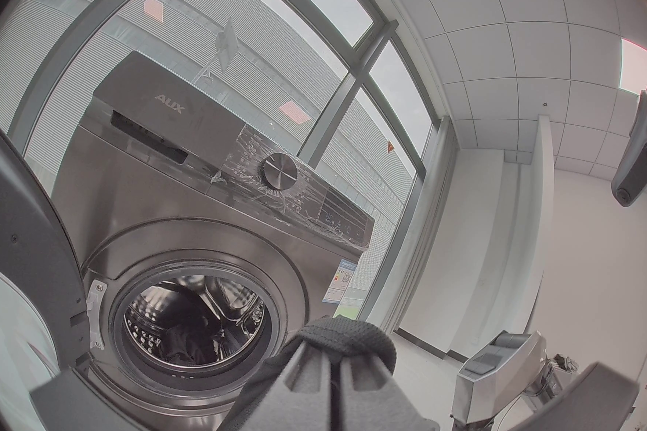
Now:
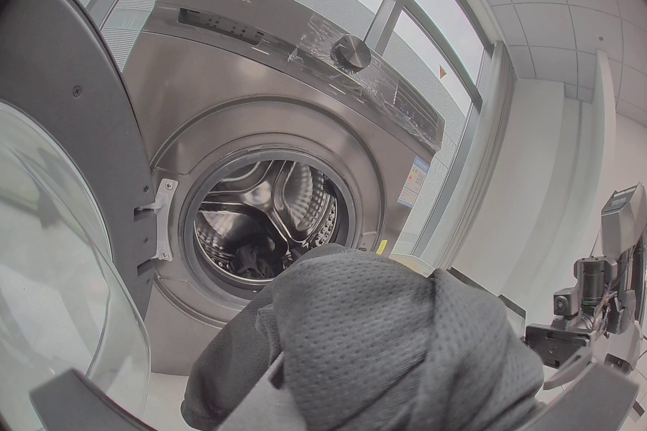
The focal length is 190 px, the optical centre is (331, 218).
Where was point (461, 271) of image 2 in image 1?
[408, 331]
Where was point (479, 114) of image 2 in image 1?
[422, 184]
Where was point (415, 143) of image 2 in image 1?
[340, 249]
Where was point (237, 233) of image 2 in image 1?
[170, 308]
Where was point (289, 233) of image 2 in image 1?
[222, 311]
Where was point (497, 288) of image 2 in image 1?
[445, 343]
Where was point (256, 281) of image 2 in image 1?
[184, 367]
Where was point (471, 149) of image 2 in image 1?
[413, 217]
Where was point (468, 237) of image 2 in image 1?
[413, 297]
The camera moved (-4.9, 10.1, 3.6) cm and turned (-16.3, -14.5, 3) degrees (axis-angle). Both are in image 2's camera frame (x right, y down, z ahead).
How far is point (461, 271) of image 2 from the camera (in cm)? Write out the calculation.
In image 1: (408, 331)
Lens distortion: too large to triangulate
Depth by eye ≈ 204.7 cm
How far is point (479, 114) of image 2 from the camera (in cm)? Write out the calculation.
In image 1: (422, 184)
Lens distortion: too large to triangulate
Depth by eye ≈ 155.7 cm
